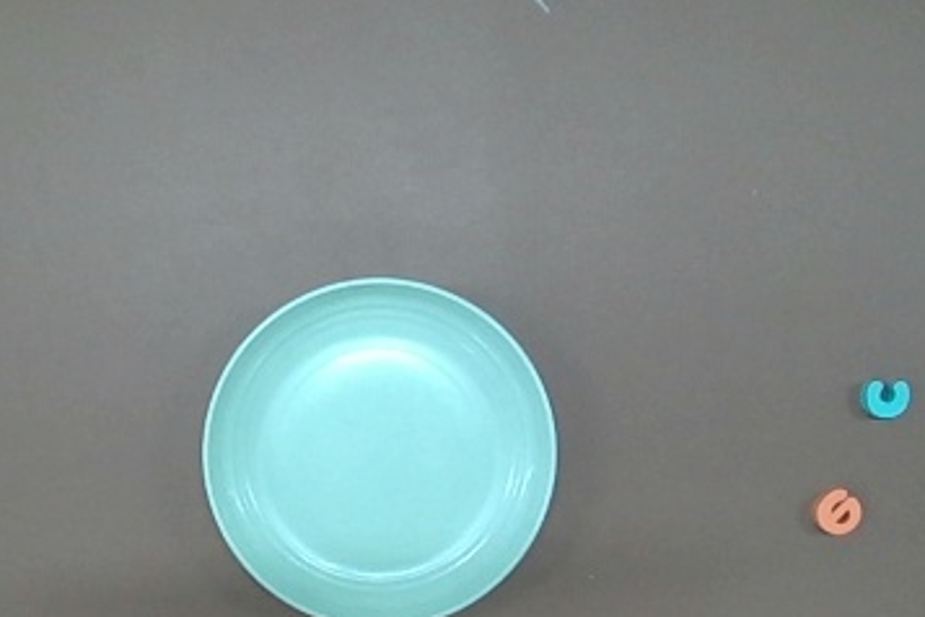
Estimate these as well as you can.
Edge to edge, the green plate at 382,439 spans 8 inches.
